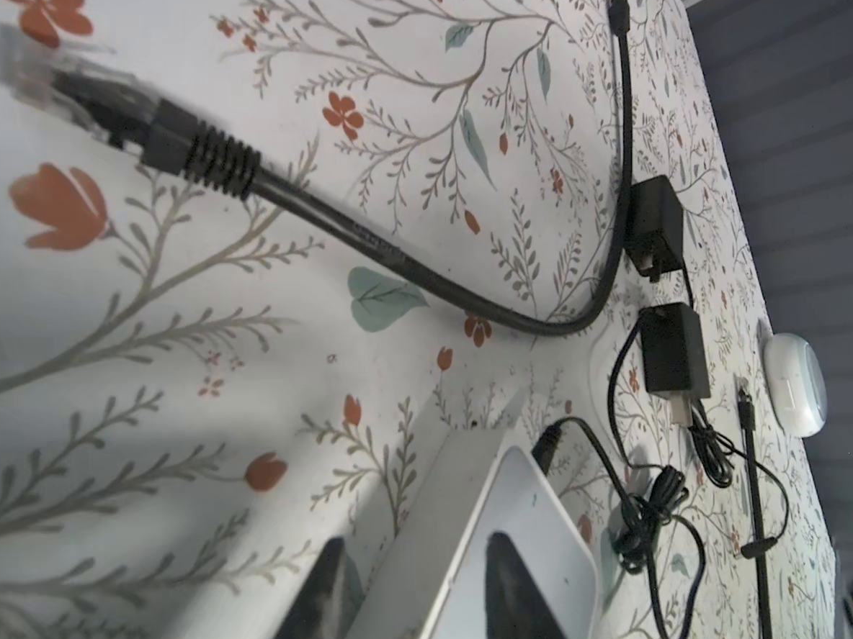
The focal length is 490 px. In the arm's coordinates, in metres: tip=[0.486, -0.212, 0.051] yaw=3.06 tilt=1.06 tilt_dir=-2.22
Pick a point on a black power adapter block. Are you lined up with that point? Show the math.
Black power adapter block: pixel (672, 334)
Going straight down, the gripper lands at: (317, 552)
Offset right in the image: about 0.223 m
Offset up in the image: about 0.087 m
Image right, in the arm's axes = (cos(yaw), sin(yaw)) = (cos(3.06), sin(3.06)) = (-0.997, 0.082)
Image up, in the arm's axes = (-sin(yaw), cos(yaw)) = (-0.082, -0.997)
Move = offset right * image right + offset up * image up = 0.223 * (-0.997, 0.082) + 0.087 * (-0.082, -0.997) = (-0.229, -0.068) m
Target = tip + move = (0.486, -0.212) + (-0.229, -0.068) = (0.257, -0.280) m
Length of the move = sqrt((-0.229)^2 + (-0.068)^2) = 0.239 m
Lined up (within 0.02 m)? 0.239 >= 0.02, so no
